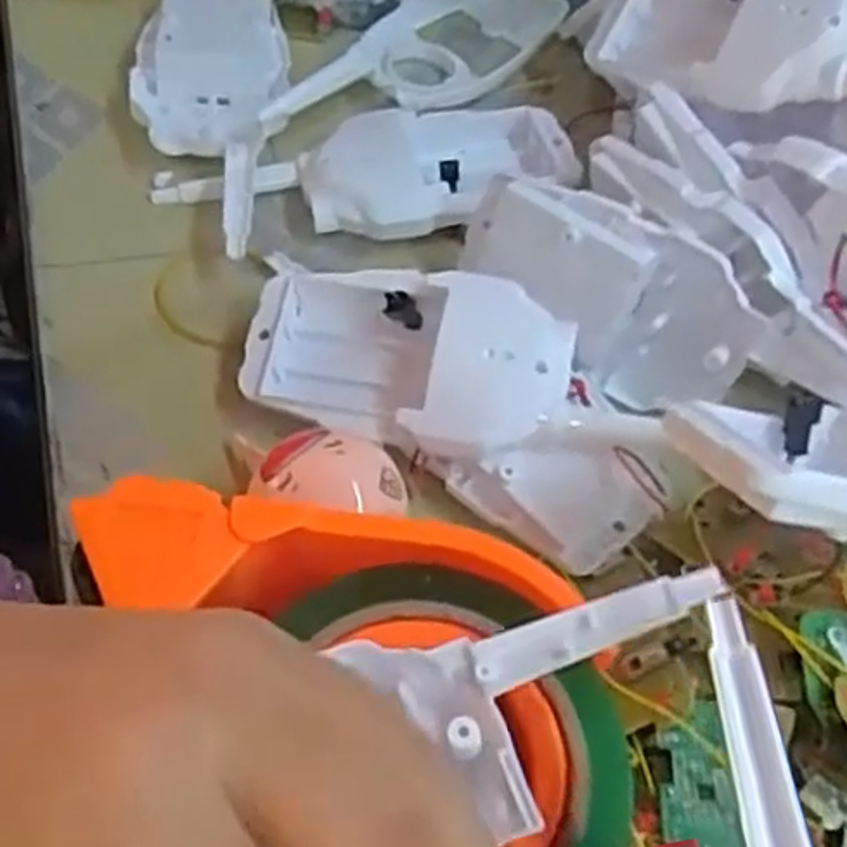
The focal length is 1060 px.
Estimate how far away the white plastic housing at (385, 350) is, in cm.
36.0
